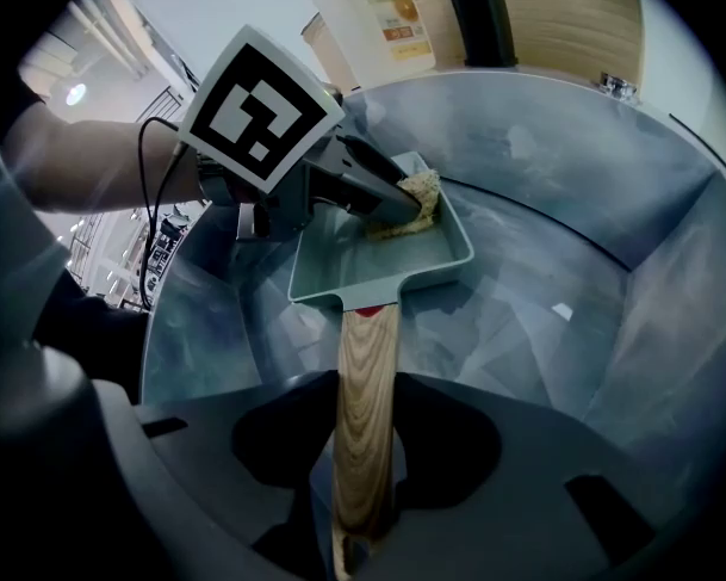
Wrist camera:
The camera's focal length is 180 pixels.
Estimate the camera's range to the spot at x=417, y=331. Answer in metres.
0.142 metres
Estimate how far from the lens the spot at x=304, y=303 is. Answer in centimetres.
15.4 centimetres
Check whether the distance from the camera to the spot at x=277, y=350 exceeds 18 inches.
no
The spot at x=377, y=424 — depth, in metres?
0.081 metres
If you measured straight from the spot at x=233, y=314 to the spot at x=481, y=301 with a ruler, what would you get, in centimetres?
29.7 centimetres
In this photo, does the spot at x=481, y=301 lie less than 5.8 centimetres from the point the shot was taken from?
no
